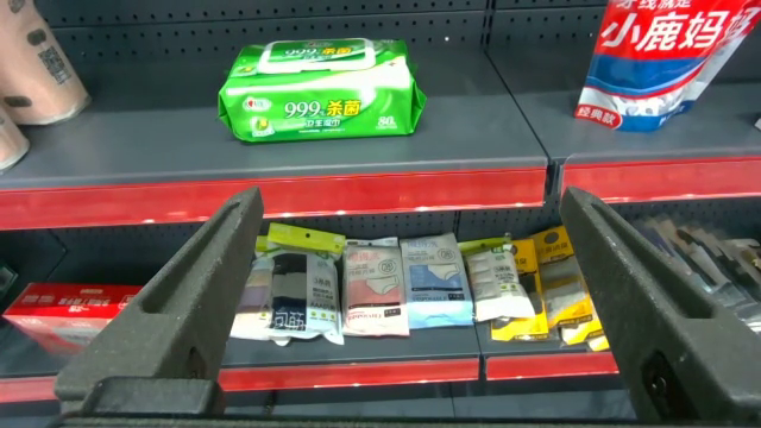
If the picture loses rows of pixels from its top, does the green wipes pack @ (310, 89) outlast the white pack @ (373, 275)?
No
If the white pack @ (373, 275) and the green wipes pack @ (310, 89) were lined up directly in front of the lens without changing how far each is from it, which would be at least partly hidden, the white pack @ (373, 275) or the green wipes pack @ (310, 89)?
The white pack
